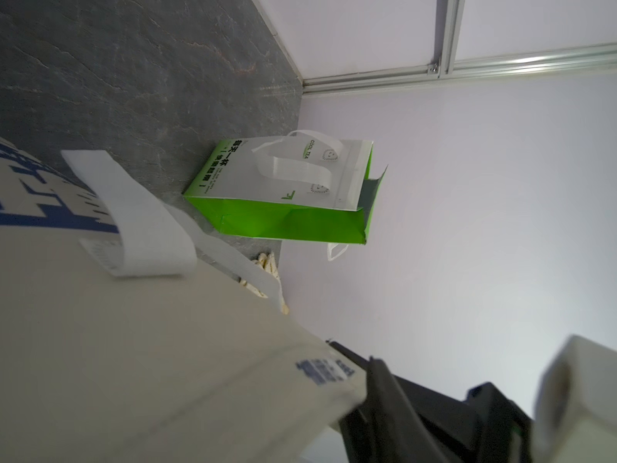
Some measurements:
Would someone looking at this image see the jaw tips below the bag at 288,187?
yes
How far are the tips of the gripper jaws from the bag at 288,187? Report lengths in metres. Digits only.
0.269
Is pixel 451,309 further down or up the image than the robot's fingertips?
up
